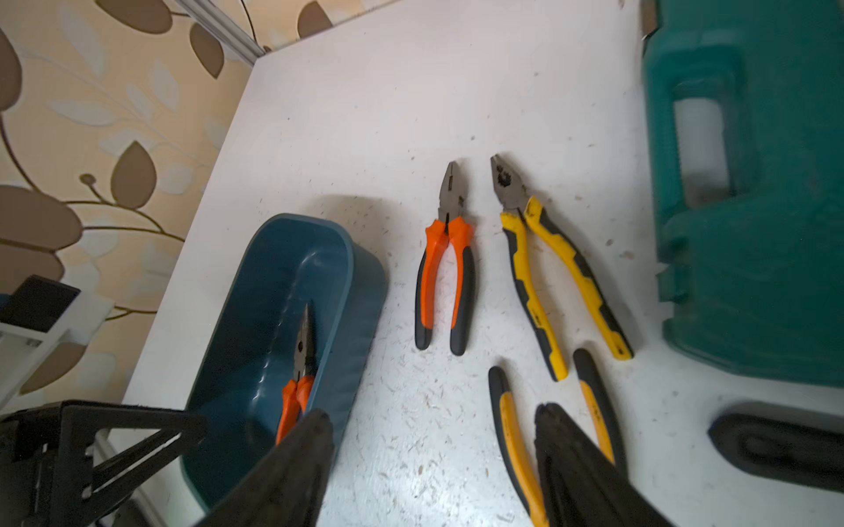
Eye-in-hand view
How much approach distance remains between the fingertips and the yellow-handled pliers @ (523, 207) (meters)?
0.166 m
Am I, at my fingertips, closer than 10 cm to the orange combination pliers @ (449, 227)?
no
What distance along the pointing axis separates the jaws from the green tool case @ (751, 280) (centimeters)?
5.4 cm
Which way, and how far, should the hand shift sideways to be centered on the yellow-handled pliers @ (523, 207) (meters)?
0.070 m to the right
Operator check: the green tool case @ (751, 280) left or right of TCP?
right
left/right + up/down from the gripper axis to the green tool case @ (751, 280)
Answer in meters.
0.140 m to the right and 0.021 m up
